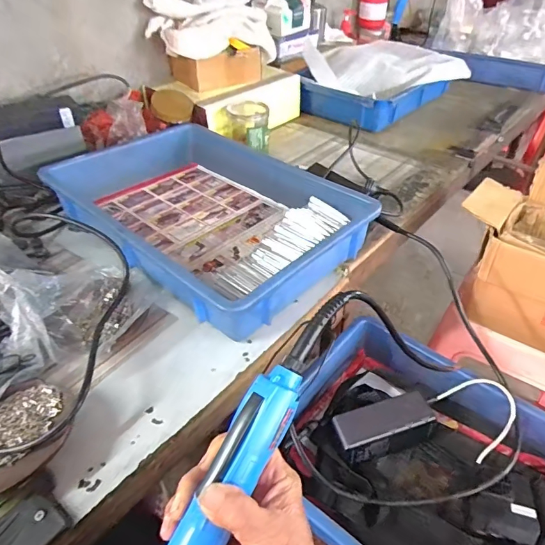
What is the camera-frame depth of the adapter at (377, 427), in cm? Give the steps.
Edge pixels: (336, 443), (435, 412)
True span across the line of sight: about 13.4 cm
Apparent span = sqrt((435 - 336)^2 + (443 - 412)^2) = 104 px
Focal length: about 430 px
Distance from the camera = focal length * true span / apparent span = 430 * 13.4 / 104 = 55.4 cm
